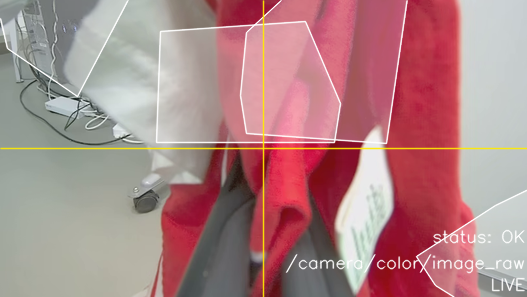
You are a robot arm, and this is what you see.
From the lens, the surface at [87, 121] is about one hundred thirty-three centimetres away.
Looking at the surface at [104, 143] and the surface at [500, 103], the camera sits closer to the surface at [500, 103].
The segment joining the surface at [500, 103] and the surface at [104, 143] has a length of one hundred nineteen centimetres.
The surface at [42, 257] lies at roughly seventy-four centimetres from the camera.
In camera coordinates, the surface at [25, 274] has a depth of seventy-one centimetres.
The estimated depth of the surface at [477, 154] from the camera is fifty-seven centimetres.
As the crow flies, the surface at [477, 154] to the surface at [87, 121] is one hundred thirty-six centimetres.
